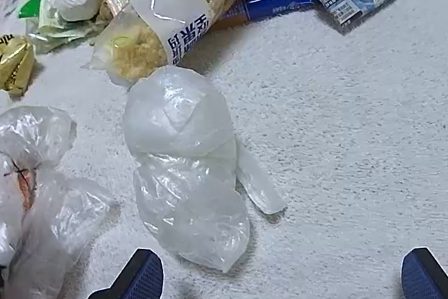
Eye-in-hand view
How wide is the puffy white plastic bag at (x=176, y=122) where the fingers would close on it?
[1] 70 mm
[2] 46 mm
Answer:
[2]
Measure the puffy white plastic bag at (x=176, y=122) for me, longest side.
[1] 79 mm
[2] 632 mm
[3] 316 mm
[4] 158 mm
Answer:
[1]
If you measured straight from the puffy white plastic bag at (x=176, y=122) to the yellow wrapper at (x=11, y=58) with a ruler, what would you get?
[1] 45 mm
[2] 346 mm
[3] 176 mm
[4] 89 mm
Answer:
[3]
